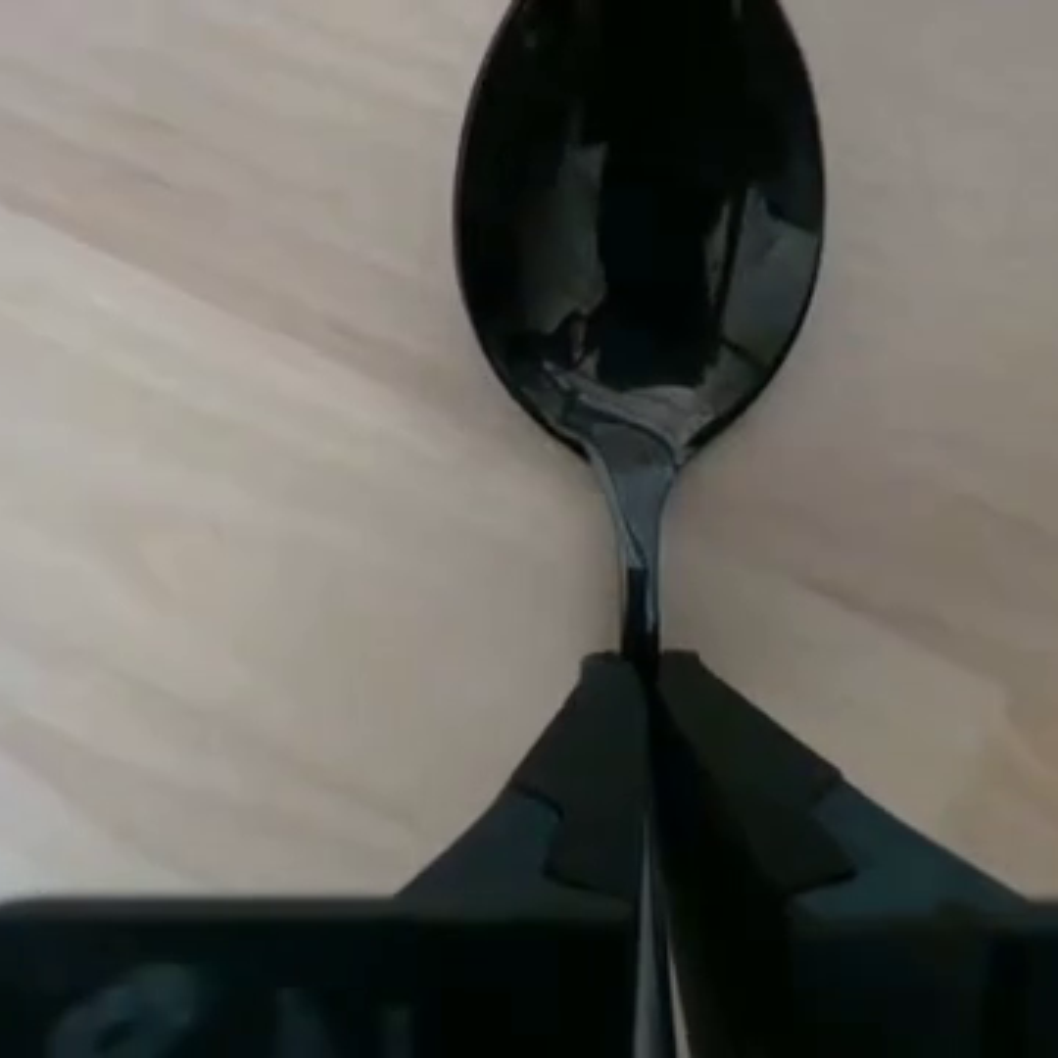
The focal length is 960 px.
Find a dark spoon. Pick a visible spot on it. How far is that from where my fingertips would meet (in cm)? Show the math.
Where the fingertips would meet: at (654, 695), depth ≈ 10.9 cm
Dark spoon: at (639, 195), depth ≈ 10.3 cm
Forward = object depth − fingertip depth = 10.3 − 10.9 = -0.6 cm
Right of the fingertips ≈ -0.2 cm
Down from the fingertips ≈ -5.5 cm
Total distance = √(forward² + right² + down²) = √((-0.6)² + (-0.2)² + (-5.5)²) = 5.5 cm
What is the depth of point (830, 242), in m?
0.108
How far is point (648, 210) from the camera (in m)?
0.103
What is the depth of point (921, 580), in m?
0.111
